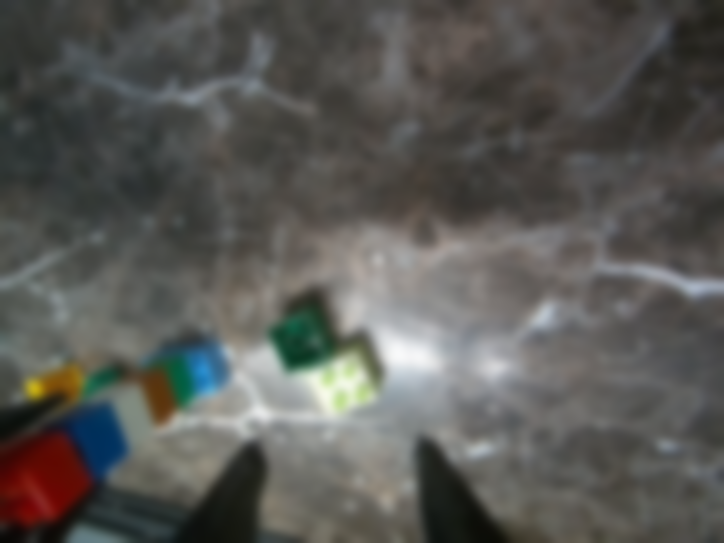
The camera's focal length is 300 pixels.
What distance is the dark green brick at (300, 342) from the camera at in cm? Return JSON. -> {"estimate_cm": 20}
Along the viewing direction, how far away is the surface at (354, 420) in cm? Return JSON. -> {"estimate_cm": 22}
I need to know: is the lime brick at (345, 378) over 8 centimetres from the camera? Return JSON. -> {"estimate": true}
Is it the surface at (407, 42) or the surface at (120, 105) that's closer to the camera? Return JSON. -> {"estimate": "surface at (407, 42)"}
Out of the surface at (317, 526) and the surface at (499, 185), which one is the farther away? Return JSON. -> {"estimate": "surface at (317, 526)"}
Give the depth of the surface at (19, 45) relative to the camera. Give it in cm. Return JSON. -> {"estimate_cm": 21}
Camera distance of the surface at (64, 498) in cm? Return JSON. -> {"estimate_cm": 13}
